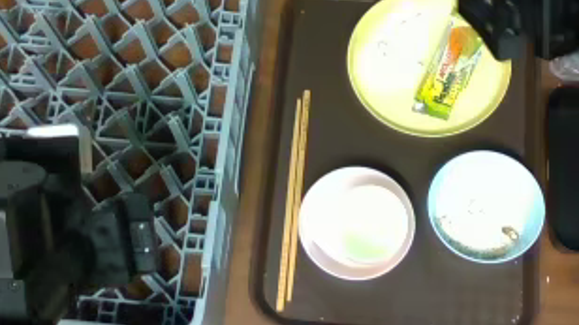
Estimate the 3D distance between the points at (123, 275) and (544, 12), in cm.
36.9
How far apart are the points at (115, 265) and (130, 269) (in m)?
0.012
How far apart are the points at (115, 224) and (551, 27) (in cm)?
35.2
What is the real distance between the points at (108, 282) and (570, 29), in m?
0.397
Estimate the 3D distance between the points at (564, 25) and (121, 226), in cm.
36.0
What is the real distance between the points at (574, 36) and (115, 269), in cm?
38.7
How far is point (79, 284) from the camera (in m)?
0.615
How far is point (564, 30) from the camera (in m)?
0.631
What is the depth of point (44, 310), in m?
0.559
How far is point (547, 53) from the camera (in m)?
0.628
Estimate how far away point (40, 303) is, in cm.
55.9
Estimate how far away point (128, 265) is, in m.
0.651
